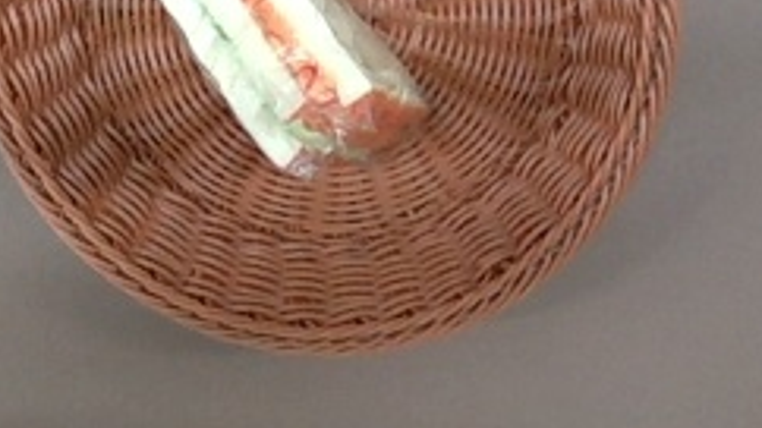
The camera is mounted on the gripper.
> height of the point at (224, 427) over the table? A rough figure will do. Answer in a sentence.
Its height is 0 cm.
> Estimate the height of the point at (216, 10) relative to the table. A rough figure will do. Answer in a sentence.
Its height is 8 cm.
